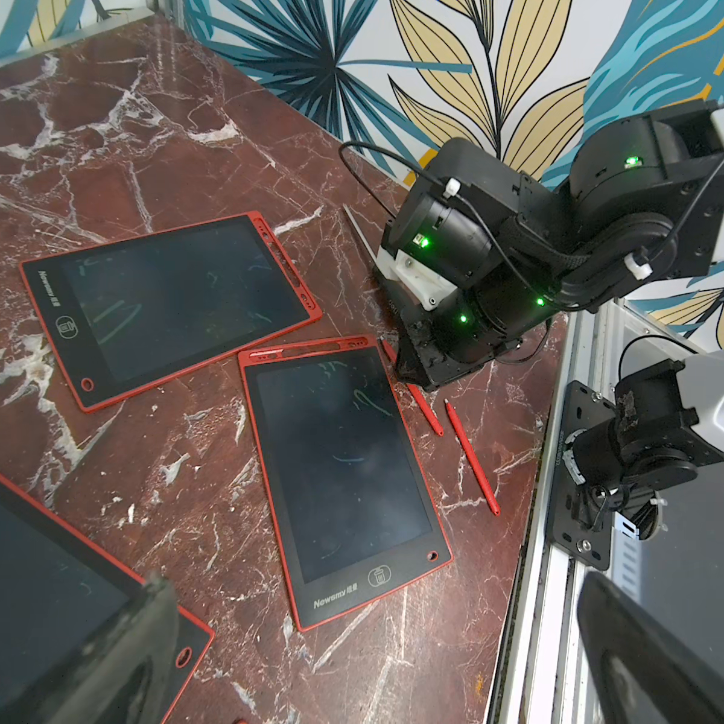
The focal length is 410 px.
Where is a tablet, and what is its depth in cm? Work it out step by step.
Pixel: (154, 305)
Endpoints: (50, 340), (281, 246)
Size in the image = √((281 - 50)² + (340 - 246)²) = 249 px
Actual size ≈ 22.4 cm
Depth = focal length · actual size / size in the image = 410 · 22.4 / 249 = 36.9 cm
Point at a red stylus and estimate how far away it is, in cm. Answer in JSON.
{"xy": [468, 448], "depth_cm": 42.1}
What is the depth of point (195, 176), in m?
0.458
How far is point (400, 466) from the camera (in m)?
0.386
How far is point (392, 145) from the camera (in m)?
0.628
